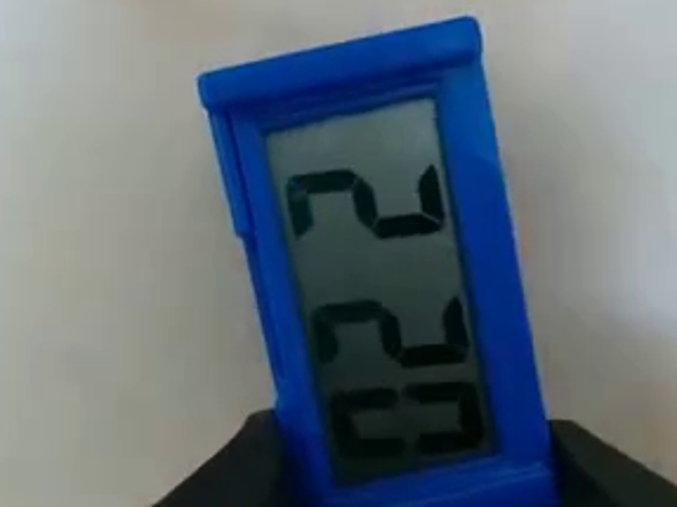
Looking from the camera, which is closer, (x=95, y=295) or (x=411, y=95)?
(x=411, y=95)

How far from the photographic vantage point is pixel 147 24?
0.123 meters

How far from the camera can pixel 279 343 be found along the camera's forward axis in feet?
0.307

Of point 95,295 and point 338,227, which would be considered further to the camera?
point 95,295

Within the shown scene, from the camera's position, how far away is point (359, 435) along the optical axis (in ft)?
0.314

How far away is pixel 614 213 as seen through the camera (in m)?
0.112

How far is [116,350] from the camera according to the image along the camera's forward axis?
0.123 m

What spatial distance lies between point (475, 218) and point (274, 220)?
24 mm

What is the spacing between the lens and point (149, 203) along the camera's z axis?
4.82 inches

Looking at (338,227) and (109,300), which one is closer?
(338,227)

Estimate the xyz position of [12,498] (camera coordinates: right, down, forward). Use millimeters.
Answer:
(-55, 41, 125)

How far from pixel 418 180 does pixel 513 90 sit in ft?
0.097

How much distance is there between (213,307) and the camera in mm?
121

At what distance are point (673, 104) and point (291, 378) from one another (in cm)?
6.8

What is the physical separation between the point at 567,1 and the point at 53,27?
0.261ft

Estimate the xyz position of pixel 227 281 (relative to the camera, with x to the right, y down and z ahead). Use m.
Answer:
(-0.017, 0.005, 0.120)

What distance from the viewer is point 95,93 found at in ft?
0.407

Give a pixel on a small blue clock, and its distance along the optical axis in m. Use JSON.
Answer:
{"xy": [380, 281], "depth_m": 0.095}
